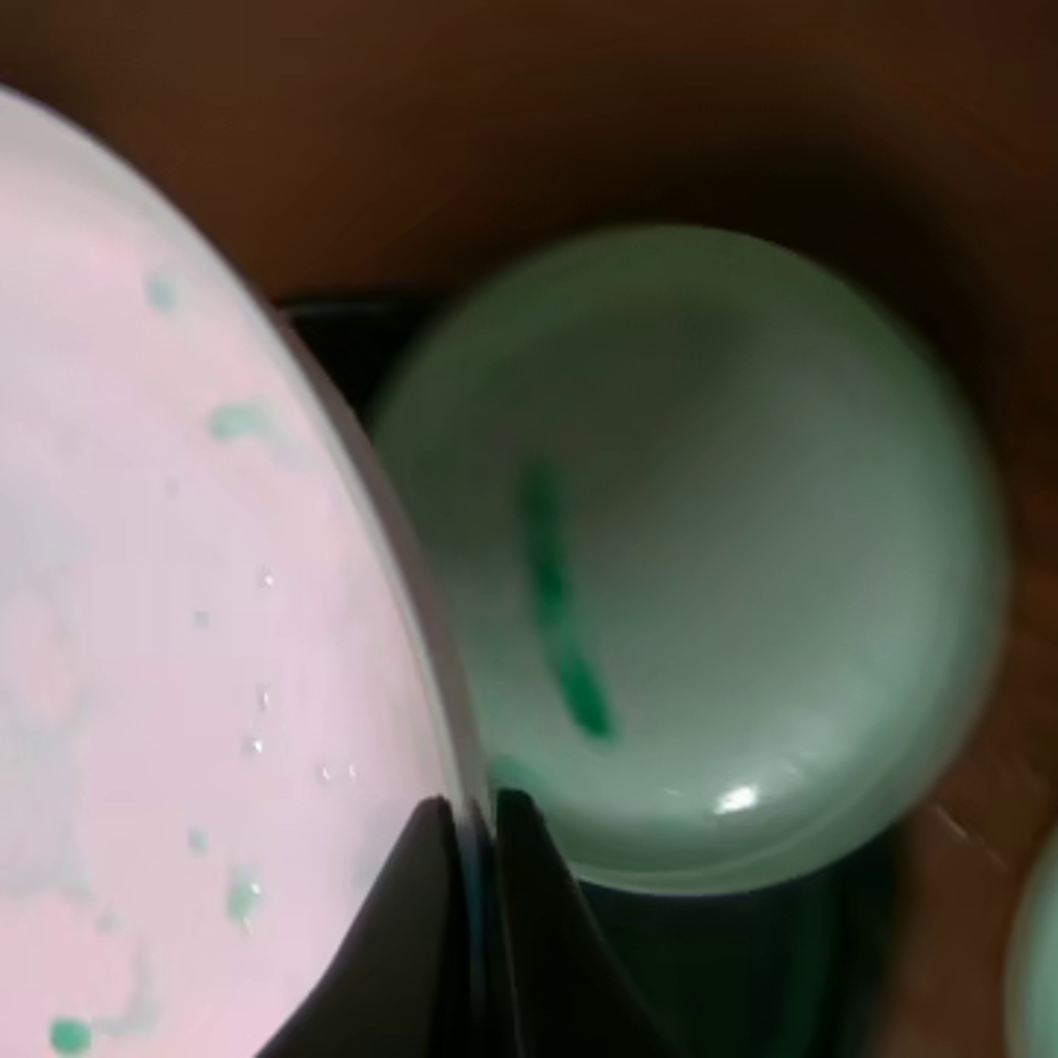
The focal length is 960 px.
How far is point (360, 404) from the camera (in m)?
0.345
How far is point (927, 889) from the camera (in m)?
0.266
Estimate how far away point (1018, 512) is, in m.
0.276
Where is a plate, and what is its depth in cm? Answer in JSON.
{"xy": [680, 439], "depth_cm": 30.1}
